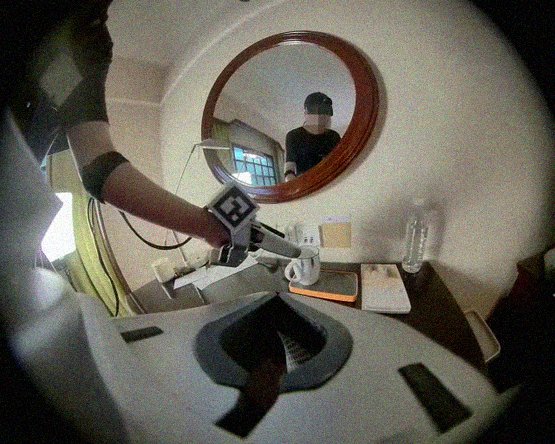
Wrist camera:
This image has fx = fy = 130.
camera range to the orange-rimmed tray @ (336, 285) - 318 mm
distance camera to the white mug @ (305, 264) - 312 mm
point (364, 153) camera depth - 329 mm
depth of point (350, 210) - 396 mm
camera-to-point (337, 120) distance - 326 mm
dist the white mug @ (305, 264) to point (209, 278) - 403 mm
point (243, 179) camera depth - 547 mm
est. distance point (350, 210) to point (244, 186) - 422 mm
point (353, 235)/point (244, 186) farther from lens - point (244, 186)
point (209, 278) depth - 471 mm
